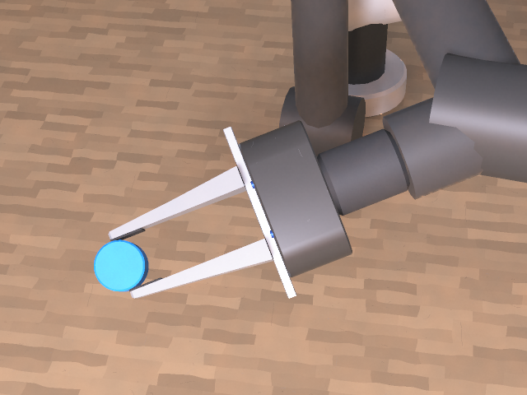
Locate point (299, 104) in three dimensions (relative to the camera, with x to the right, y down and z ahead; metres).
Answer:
(0.039, -0.101, 1.311)

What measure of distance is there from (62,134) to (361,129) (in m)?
0.388

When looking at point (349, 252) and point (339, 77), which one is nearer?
point (349, 252)

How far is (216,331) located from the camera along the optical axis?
4.066ft

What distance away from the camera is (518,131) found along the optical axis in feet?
2.459

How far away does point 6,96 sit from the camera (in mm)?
1575

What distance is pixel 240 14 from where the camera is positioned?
1738 mm

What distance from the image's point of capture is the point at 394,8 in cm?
146.5

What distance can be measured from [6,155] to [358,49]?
451 mm

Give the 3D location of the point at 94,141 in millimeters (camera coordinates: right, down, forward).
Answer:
(-209, -70, 1498)

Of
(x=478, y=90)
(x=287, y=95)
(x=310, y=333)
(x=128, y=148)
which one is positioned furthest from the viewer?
(x=128, y=148)

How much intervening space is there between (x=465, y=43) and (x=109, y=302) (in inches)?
23.69

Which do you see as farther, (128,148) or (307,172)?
(128,148)

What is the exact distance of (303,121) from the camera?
1322 millimetres

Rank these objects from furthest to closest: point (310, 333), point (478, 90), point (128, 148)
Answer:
point (128, 148)
point (310, 333)
point (478, 90)

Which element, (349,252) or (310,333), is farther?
(310,333)

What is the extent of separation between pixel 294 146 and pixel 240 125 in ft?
2.476

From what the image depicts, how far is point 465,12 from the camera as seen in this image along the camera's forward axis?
80.7cm

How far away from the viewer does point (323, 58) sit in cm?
124.4

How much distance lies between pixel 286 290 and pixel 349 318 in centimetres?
48.4

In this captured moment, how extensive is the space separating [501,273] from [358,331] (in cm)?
18.2

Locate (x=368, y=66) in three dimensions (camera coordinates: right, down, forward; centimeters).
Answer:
(13.1, -16.4, 151.7)

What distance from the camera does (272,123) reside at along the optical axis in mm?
1527
